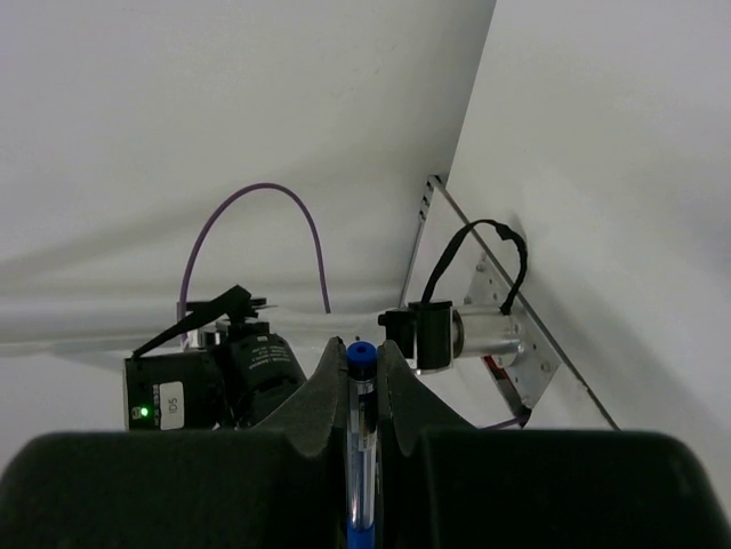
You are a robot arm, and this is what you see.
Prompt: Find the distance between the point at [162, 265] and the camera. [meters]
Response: 0.818

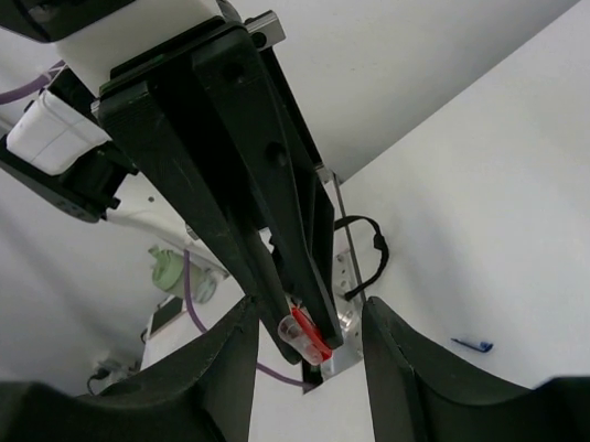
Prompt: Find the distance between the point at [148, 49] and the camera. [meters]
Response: 0.162

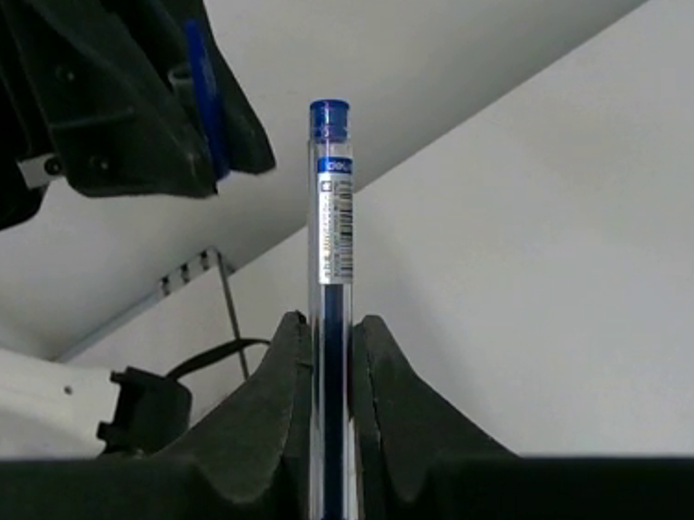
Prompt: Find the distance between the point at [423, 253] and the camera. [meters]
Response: 0.728

